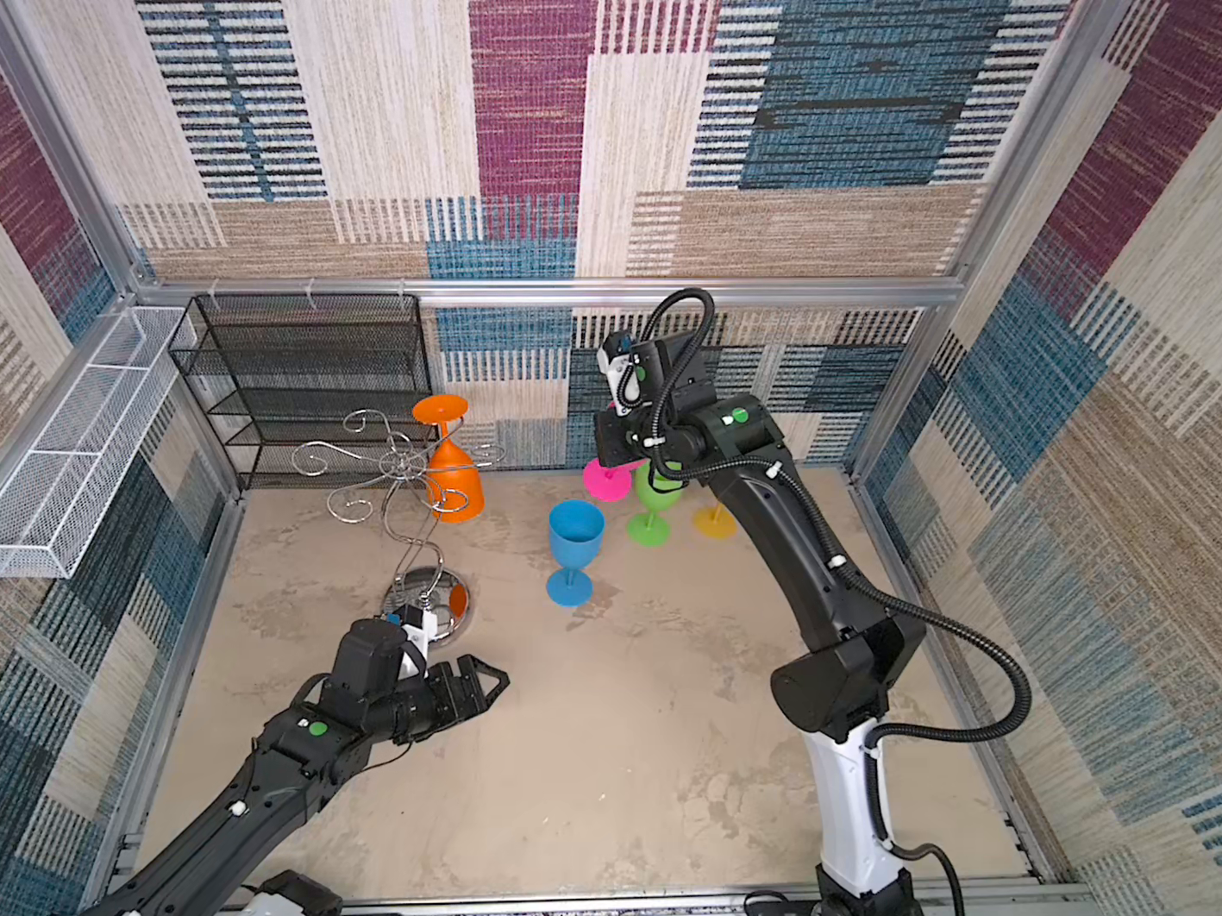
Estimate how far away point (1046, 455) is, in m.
0.84
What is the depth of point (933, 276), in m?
1.00
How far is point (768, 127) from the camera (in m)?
0.82
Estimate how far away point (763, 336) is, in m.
1.08
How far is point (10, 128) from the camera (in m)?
0.74
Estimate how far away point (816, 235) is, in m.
0.94
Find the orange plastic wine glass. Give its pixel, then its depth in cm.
(455, 488), 93.6 cm
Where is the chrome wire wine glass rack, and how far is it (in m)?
(405, 471), 0.797 m
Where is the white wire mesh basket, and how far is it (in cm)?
(47, 517), 71.8 cm
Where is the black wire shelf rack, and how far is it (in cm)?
(295, 390), 112.2 cm
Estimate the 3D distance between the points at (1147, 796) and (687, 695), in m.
0.50
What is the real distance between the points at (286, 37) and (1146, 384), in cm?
101.1
